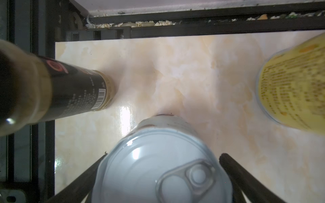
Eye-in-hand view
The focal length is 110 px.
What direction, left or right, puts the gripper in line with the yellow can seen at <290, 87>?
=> right
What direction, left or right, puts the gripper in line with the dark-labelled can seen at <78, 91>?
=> left
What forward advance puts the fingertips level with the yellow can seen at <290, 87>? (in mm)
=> roughly 13 mm
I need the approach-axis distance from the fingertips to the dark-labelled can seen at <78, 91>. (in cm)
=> roughly 0.9 cm
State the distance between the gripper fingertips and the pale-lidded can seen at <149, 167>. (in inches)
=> roughly 1.4 in
